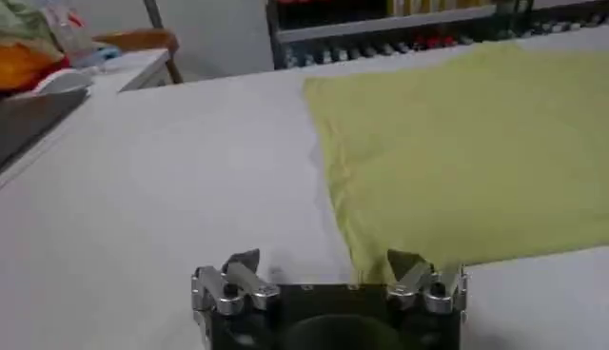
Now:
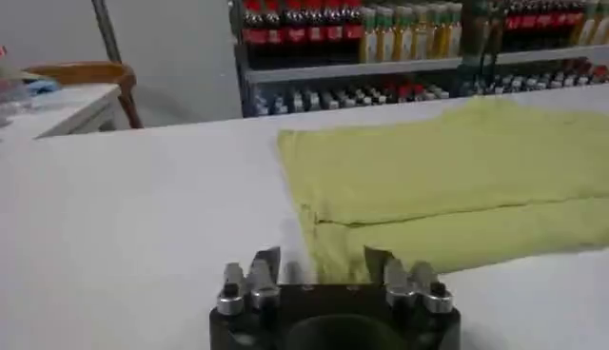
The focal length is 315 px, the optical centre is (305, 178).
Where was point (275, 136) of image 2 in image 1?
[302, 85]
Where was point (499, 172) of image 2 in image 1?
[483, 104]
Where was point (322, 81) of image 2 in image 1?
[351, 37]
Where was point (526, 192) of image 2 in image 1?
[500, 117]
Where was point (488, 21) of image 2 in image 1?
out of view
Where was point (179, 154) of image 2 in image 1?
[226, 100]
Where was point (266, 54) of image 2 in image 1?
[296, 13]
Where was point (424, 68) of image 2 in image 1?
[456, 18]
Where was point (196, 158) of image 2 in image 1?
[240, 102]
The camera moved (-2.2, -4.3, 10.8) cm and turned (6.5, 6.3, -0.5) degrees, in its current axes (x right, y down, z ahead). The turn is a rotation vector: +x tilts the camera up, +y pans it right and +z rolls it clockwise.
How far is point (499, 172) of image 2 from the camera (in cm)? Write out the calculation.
Match in image 1: (483, 104)
Lens distortion: small
Corrected for the turn = (483, 104) rotated by (-6.5, -6.3, 0.5) degrees = (437, 145)
Parallax in x = 437 - 499 = -62 px
Pixels from centre = 437 - 305 = 132 px
Depth = (focal length * move right - pixels from centre * move ahead) / parallax = (315 * (-2.2) - 132 * 10.8) / (-62) = (-693 - 1425.6) / (-62) = -2118.6 / (-62) = 34.2 cm
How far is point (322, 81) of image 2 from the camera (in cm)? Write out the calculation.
Match in image 1: (351, 37)
Lens distortion: small
Corrected for the turn = (351, 37) rotated by (-6.5, -6.3, 0.5) degrees = (316, 79)
Parallax in x = 316 - 322 = -6 px, too small to triangulate
Estimated depth ~ 146.3 cm
